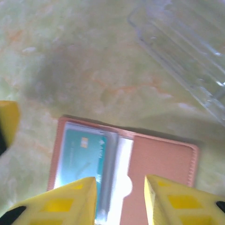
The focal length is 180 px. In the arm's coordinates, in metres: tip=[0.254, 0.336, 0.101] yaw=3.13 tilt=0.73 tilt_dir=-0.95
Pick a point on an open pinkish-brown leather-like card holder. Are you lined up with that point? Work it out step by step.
Open pinkish-brown leather-like card holder: at (164, 157)
Going straight down, the gripper lands at: (163, 162)
Gap right in the image ~ 0.002 m
Gap up in the image ~ 0.005 m
Image right, in the arm's axes = (cos(yaw), sin(yaw)) = (cos(3.13), sin(3.13)) = (-1.000, 0.012)
Image up, in the arm's axes = (-sin(yaw), cos(yaw)) = (-0.012, -1.000)
Move = gap right * image right + gap up * image up = 0.002 * (-1.000, 0.012) + 0.005 * (-0.012, -1.000) = (-0.002, -0.005) m
New position = tip + move = (0.254, 0.336) + (-0.002, -0.005) = (0.252, 0.331) m
Length of the move = sqrt((-0.002)**2 + (-0.005)**2) = 0.005 m
Lined up (within 0.02 m)? 0.005 < 0.02, so yes
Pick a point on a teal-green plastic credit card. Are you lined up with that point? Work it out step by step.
Teal-green plastic credit card: at (80, 157)
Going straight down, the gripper lands at: (163, 162)
Gap right in the image ~ -0.088 m
Gap up in the image ~ 0.004 m
Image right, in the arm's axes = (cos(yaw), sin(yaw)) = (cos(3.13), sin(3.13)) = (-1.000, 0.012)
Image up, in the arm's axes = (-sin(yaw), cos(yaw)) = (-0.012, -1.000)
Move = gap right * image right + gap up * image up = -0.088 * (-1.000, 0.012) + 0.004 * (-0.012, -1.000) = (0.088, -0.005) m
New position = tip + move = (0.254, 0.336) + (0.088, -0.005) = (0.342, 0.331) m
Length of the move = sqrt(0.088**2 + (-0.005)**2) = 0.088 m
Lined up (within 0.02 m)? 0.088 >= 0.02, so no
